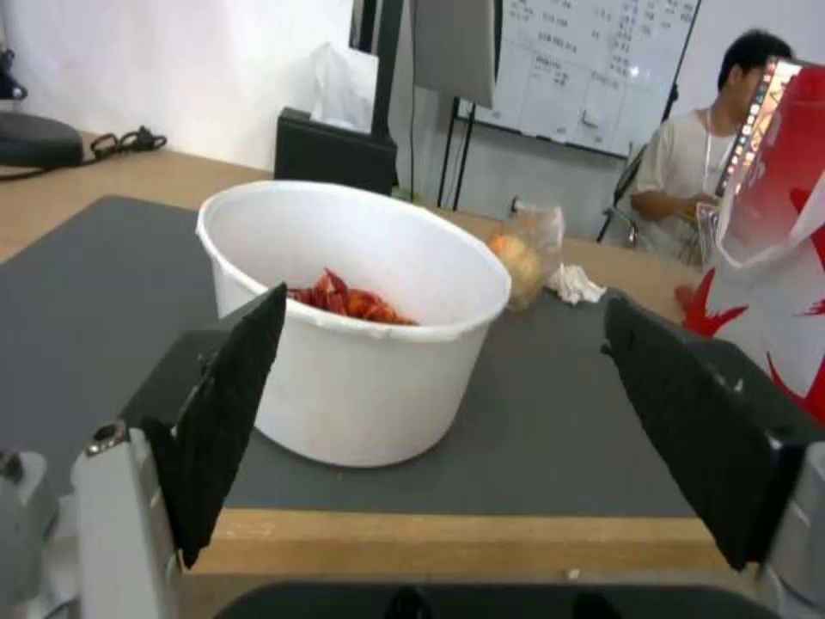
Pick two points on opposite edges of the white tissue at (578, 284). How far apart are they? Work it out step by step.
Real span ~ 4.7 cm
Edges: (564, 301), (586, 275)
Span in pixels = sqrt((586 - 564)**2 + (301 - 275)**2) = 34 px
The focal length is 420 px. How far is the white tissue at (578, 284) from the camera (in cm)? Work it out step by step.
Distance = focal length * real span / span in pixels = 420 * 4.7 / 34 = 58.1 cm
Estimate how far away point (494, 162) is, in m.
3.157
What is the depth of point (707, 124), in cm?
190.0
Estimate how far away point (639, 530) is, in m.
0.304
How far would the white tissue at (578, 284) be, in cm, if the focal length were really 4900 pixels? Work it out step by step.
Distance = focal length * real span / span in pixels = 4900 * 4.7 / 34 = 677.4 cm
